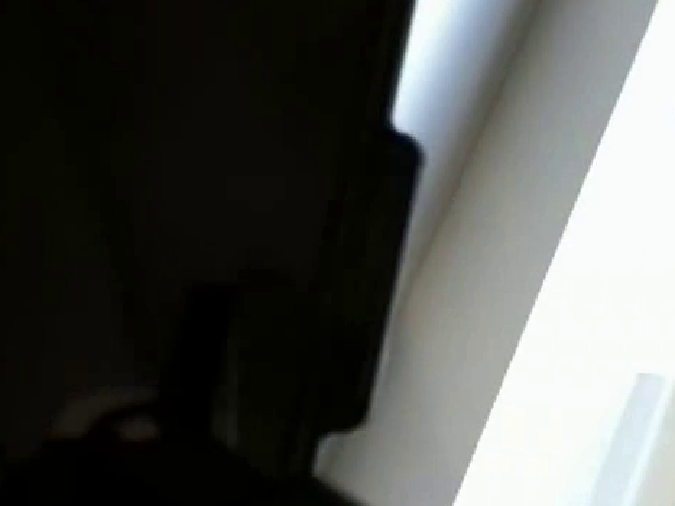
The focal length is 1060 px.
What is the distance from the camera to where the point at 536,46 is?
0.859 meters

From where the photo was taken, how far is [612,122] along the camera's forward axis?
806 millimetres

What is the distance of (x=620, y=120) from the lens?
0.823 meters

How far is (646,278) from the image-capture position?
3.061 feet

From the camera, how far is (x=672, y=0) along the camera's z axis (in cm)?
85.2

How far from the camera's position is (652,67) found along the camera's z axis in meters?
0.849

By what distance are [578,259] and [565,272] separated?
0.023 metres

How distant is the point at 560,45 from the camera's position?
2.786 ft

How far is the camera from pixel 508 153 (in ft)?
2.715

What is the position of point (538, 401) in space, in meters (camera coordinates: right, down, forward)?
(0.151, 0.111, 0.805)

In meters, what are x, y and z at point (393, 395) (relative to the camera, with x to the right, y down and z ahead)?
(0.041, 0.103, 0.774)

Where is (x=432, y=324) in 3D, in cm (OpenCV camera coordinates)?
(7.1, 5.3, 79.1)

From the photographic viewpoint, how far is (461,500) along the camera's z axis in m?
0.729
